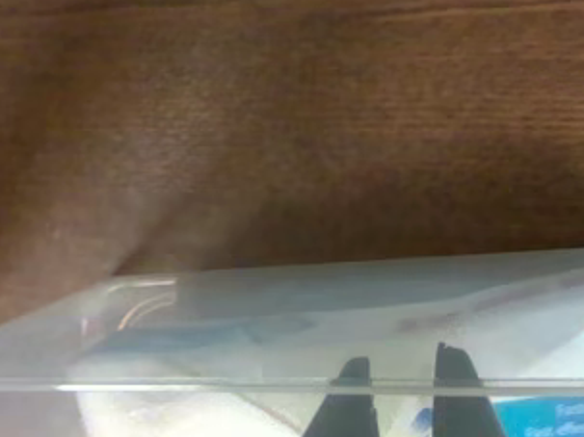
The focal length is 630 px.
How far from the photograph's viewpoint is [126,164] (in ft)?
0.551

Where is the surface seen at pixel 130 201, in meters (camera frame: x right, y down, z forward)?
(-0.041, -0.005, 0.170)

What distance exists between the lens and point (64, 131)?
0.567ft

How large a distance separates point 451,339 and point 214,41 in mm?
89

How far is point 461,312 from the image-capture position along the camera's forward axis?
0.456 ft

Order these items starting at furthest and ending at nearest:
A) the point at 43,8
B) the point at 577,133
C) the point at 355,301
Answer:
the point at 43,8 > the point at 355,301 > the point at 577,133

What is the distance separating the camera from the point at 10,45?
17.3 cm

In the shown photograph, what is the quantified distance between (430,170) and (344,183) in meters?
0.021

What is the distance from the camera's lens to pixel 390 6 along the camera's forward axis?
5.13 inches

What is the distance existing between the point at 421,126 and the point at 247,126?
1.66 inches

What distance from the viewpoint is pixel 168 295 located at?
169 mm

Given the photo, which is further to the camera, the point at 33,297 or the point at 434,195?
the point at 33,297

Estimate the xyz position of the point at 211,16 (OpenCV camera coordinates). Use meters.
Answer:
(-0.019, -0.048, 0.148)

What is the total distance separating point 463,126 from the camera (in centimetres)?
13.1

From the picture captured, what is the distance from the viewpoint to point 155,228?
0.169 metres

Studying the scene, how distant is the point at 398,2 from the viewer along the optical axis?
129 millimetres

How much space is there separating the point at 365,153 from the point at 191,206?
0.049 m

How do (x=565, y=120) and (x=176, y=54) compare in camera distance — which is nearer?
(x=565, y=120)

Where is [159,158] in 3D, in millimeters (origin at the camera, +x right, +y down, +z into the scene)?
(-33, -15, 164)

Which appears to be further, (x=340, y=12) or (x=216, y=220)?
(x=216, y=220)

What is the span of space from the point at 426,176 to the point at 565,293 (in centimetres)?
3.9

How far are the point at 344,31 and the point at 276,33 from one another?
1.6 centimetres

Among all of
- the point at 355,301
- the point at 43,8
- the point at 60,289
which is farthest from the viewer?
the point at 60,289
